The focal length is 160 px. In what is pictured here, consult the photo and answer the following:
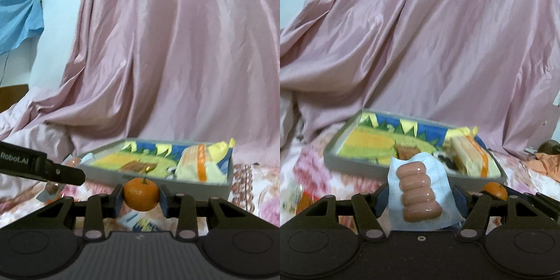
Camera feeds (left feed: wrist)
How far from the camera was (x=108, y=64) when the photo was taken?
57.2 cm

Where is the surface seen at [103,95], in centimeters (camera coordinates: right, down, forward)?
(-11.8, -14.3, 49.1)

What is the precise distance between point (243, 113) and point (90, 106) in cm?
49.9

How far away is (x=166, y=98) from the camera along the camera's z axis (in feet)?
1.92

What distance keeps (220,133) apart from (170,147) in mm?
186

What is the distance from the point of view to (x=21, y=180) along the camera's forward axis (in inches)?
14.07

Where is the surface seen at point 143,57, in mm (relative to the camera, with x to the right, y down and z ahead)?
(11, -276, 484)

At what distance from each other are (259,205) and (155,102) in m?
0.51

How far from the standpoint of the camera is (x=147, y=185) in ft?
0.42

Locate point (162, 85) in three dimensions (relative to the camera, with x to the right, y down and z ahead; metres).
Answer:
(0.087, -0.213, 0.592)

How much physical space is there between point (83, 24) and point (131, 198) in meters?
0.72

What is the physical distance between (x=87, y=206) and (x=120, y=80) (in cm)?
51.5

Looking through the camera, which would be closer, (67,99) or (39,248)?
(39,248)

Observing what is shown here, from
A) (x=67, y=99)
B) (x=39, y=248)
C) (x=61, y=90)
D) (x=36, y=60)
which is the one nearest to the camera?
(x=39, y=248)

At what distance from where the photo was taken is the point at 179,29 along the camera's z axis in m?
0.51

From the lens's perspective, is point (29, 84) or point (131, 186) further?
point (29, 84)

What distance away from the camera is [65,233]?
0.05 m

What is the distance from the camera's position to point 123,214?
0.960 ft

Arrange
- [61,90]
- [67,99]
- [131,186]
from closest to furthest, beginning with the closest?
[131,186] → [61,90] → [67,99]

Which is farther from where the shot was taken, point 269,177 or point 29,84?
point 29,84

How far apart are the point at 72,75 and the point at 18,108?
42.0 centimetres

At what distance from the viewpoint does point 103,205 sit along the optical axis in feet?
0.31

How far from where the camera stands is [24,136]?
394 millimetres
